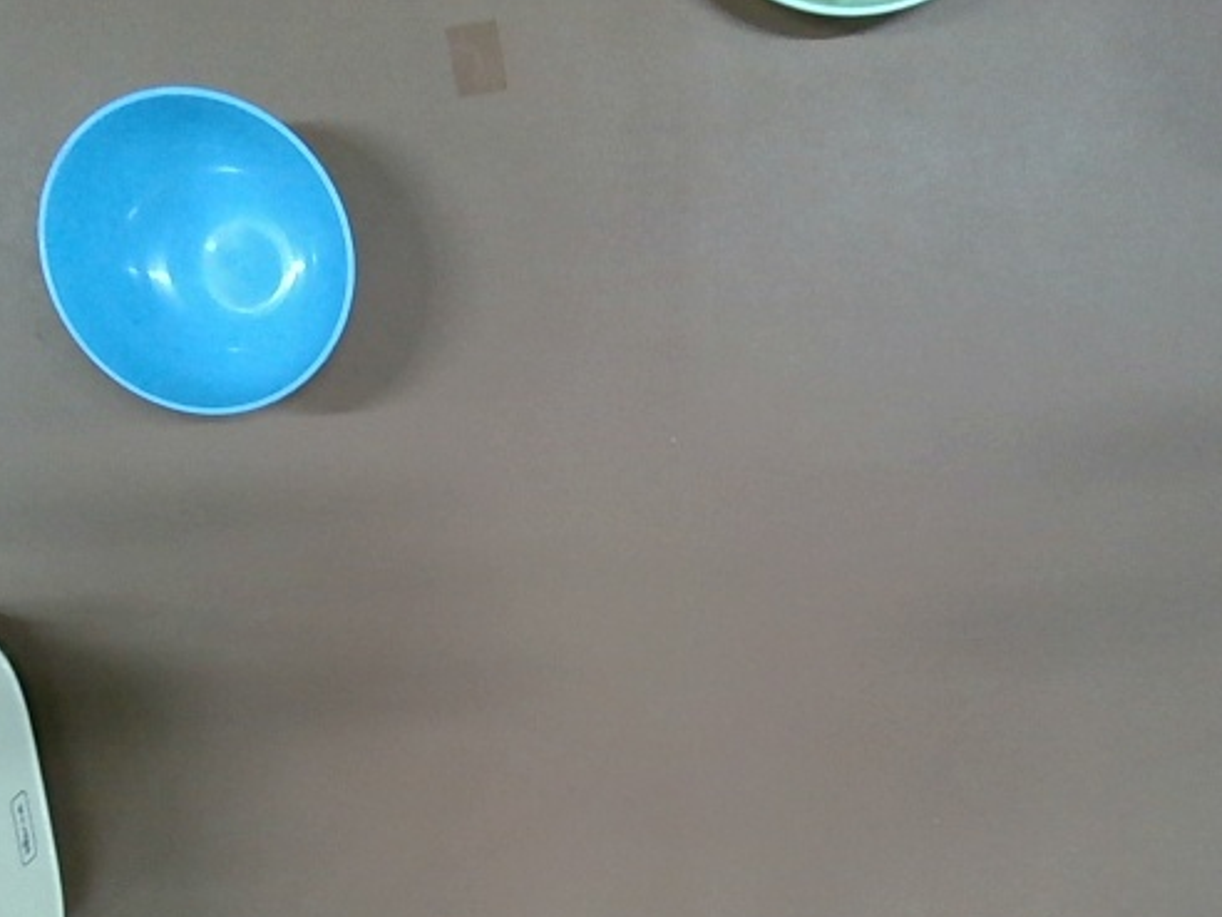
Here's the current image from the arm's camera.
teleop here, will the blue bowl at (197, 244) fit between the pads at 310 mm open?

Yes

